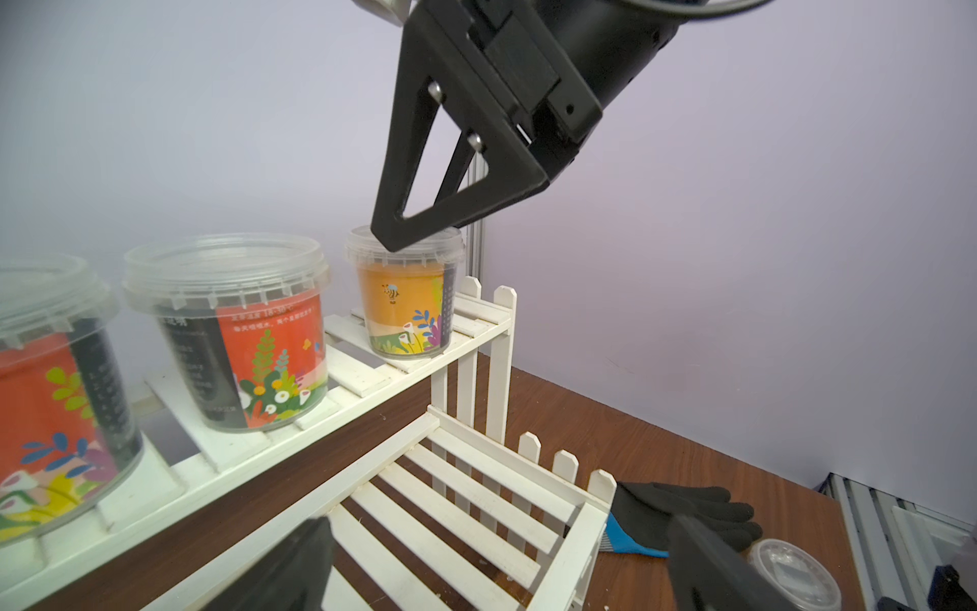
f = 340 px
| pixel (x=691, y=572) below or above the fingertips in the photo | below |
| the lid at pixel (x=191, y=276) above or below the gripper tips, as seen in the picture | above |
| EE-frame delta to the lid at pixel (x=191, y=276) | left by 10cm; up by 5cm; forward by 5cm |
